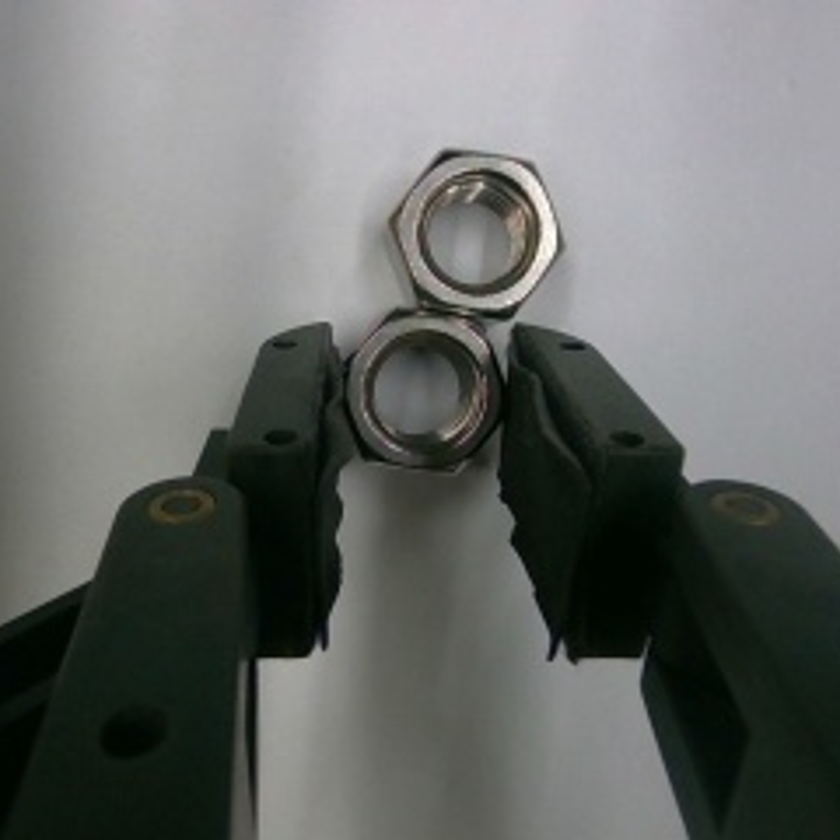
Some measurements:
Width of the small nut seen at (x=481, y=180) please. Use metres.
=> 0.023
